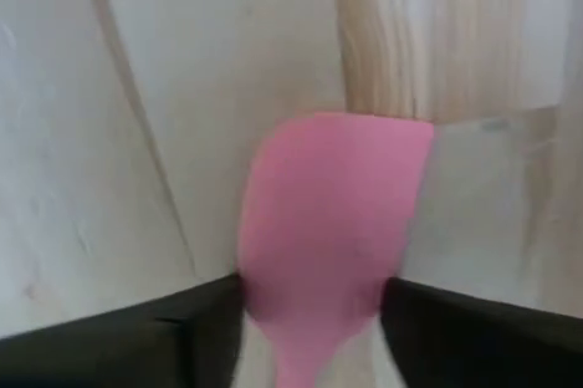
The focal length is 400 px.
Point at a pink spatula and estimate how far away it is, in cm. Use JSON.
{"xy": [333, 180], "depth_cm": 7.9}
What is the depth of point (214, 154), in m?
0.08
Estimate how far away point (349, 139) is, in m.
0.07
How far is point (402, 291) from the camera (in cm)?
8.4
